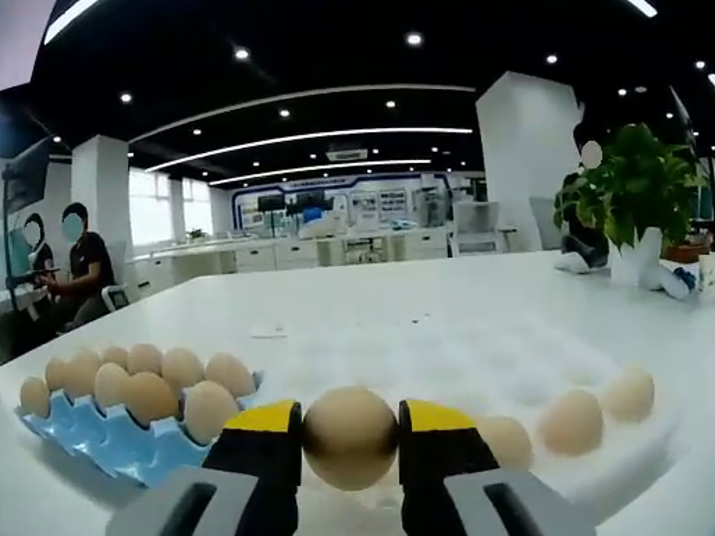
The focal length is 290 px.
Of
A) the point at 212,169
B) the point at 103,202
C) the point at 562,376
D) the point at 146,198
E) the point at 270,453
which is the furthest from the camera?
the point at 212,169

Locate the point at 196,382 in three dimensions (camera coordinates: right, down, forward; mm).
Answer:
(-130, 94, 201)

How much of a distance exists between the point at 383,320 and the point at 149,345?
1.049ft

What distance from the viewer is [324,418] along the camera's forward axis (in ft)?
0.311

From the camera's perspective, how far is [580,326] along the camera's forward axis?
0.310 m

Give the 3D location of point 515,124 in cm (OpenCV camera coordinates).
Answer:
(181.1, -162.6, 270.9)

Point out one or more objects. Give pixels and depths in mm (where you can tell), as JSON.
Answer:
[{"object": "potted plant", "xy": [636, 199]}, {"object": "blue egg tray", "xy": [107, 439]}, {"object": "brown egg", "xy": [349, 436], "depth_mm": 89}, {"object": "white tray", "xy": [623, 457]}, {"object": "seated person", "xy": [78, 269]}]

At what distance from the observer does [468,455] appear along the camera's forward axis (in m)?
0.067

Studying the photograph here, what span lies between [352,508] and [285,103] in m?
4.770

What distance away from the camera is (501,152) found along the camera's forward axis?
124.19 inches

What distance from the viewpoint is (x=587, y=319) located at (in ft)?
1.063

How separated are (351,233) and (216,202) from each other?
12.683 ft

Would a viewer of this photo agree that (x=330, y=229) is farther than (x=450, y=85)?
No

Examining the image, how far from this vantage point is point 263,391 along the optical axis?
0.649ft

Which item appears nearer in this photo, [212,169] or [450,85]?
[450,85]

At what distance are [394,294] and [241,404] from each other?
1.434ft

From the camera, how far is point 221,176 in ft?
17.180

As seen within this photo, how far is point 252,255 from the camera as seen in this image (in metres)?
2.615
